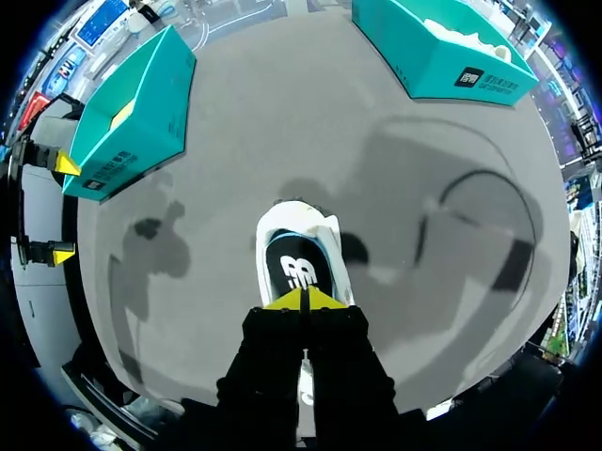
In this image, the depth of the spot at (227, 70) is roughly 12.3 inches.
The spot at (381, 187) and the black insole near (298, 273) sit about 6.4 inches from each other.
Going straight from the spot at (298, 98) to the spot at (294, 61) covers 4.1 inches.
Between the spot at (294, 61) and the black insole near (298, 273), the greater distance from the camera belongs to the spot at (294, 61).
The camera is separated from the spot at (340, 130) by 10.7 inches.
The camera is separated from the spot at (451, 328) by 8.6 inches.
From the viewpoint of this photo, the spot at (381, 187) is 10.1 inches away.
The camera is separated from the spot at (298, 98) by 11.2 inches.
